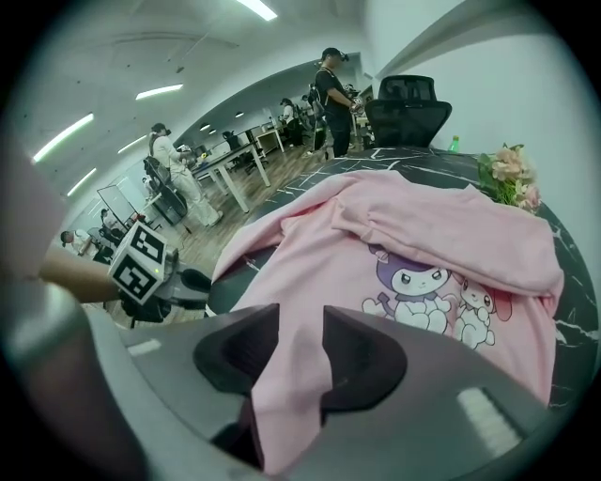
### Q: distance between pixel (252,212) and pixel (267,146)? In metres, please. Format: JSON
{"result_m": 3.414}

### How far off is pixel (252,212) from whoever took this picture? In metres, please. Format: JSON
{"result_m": 1.827}

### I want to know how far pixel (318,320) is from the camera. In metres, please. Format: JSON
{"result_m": 0.121}

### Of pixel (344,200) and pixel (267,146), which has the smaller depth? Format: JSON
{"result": "pixel (344,200)"}

